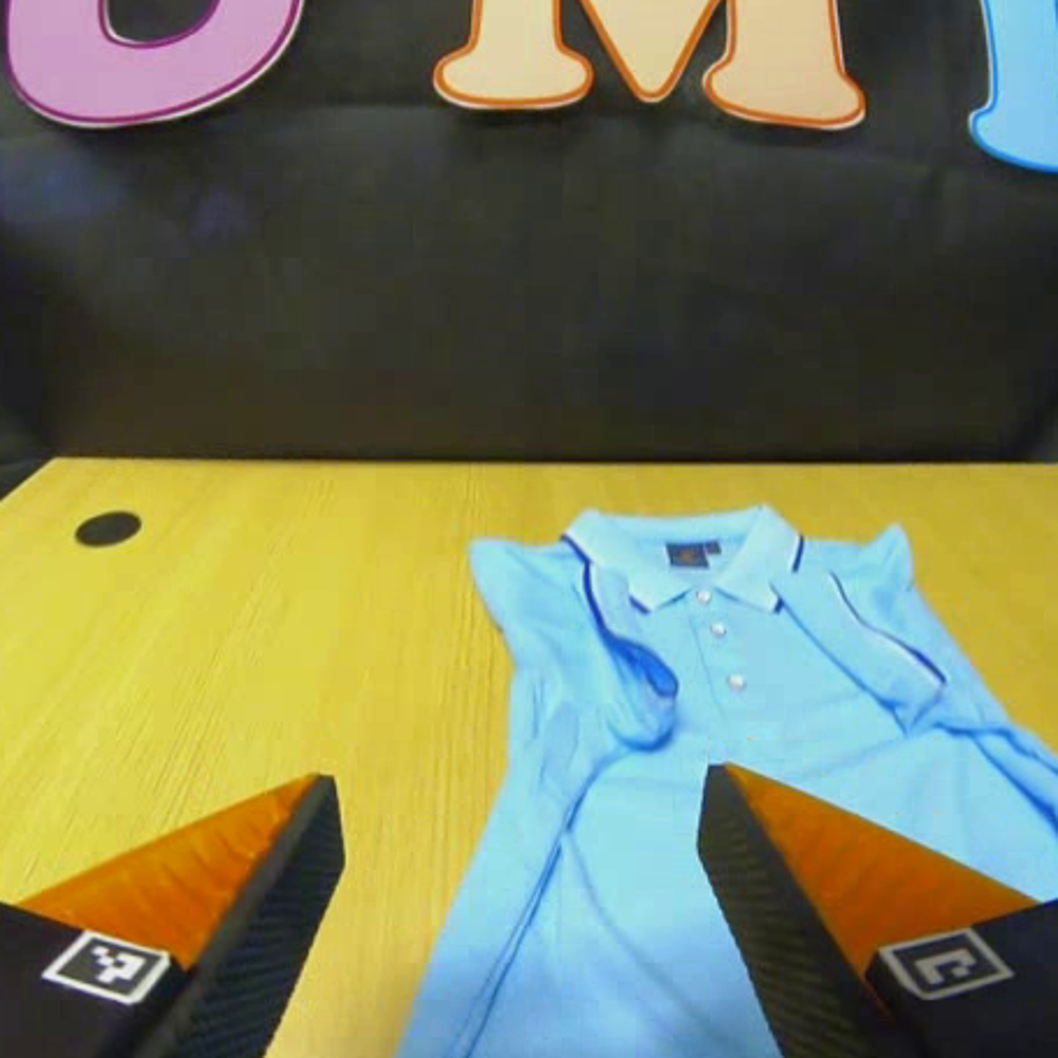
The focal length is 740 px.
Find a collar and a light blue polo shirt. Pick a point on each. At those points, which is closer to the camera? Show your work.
Collar: at (622, 546), depth: about 47.8 cm
Light blue polo shirt: at (571, 1026), depth: about 18.3 cm
Depths: 18.3 < 47.8
Closer: light blue polo shirt
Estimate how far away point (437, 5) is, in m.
0.434
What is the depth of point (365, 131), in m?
0.476
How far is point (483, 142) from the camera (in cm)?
48.8
